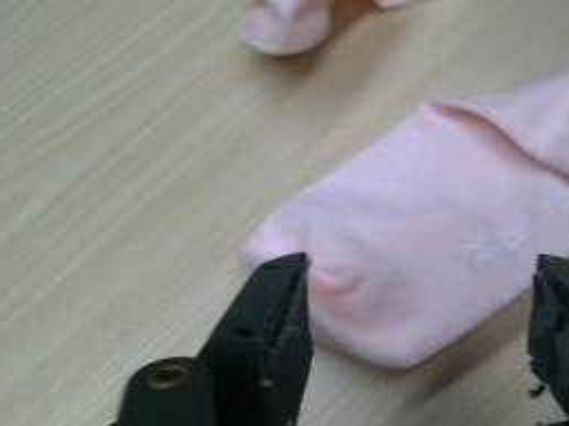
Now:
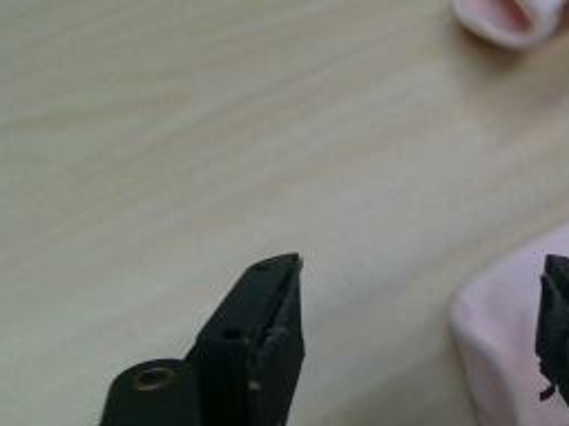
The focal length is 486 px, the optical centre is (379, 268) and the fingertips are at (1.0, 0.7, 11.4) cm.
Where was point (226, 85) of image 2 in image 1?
[59, 174]
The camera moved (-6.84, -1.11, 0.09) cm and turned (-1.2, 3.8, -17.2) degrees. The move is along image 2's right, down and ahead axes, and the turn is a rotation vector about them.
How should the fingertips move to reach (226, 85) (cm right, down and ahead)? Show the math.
Same point in image 1: (59, 174)
Lens distortion: small
Corrected for the turn = (59, 174) rotated by (1.2, -3.8, 17.2) degrees = (56, 59)
Shift in x = 56 - 226 = -170 px
Pixels from centre = 56 - 379 = -323 px
Depth = (focal length * move right - pixels from centre * move ahead) / shift = (486 * (-6.84) - (-323) * 0.09) / (-170) = (-3324.24 - (-29.07)) / (-170) = -3295.17 / (-170) = 19.4 cm
Right of the camera = (x - centre x) * depth / focal length = (226 - 379) * 19.4 / 486 = -6.1 cm
Down from the camera = (y - centre y) * depth / focal length = (85 - 268) * 19.4 / 486 = -7.3 cm
Offset = (right, down, depth) - fingertips = (-6.1, -7.3, 19.4) - (1.0, 0.7, 11.4) = (-7.1, -8.0, 8.0) cm
If I closed now, would that point be between the fingertips? no
